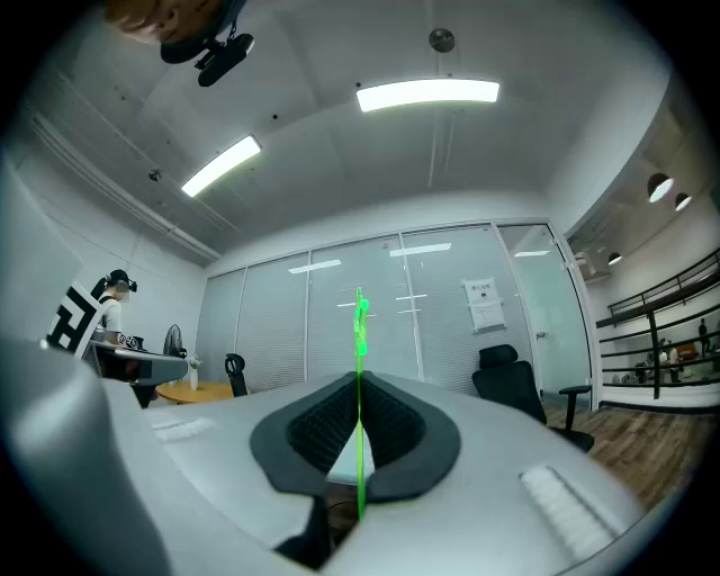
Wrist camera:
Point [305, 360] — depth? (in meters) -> approximately 1.670 m
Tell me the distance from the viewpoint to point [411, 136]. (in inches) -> approximately 72.8 in
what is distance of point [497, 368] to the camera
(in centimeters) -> approximately 113.3 cm
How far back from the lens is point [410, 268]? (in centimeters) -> approximately 175.3 cm
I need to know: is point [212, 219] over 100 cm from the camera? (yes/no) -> yes
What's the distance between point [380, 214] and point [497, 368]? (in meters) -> approximately 2.081 m
